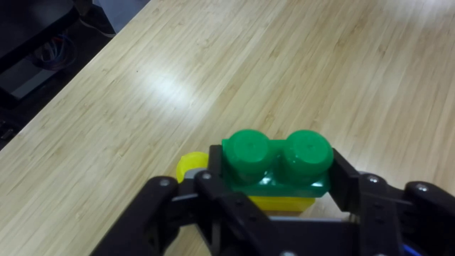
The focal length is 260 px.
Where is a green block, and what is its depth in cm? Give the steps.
Pixel: (272, 167)
Edge pixels: (222, 163), (331, 163)
Apparent span = 331 - 222 = 109 px
Real span: about 5.7 cm
Distance from the camera = focal length * real span / apparent span = 260 * 5.7 / 109 = 13.6 cm
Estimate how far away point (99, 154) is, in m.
0.241
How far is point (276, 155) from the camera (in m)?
0.148
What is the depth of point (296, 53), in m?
0.278
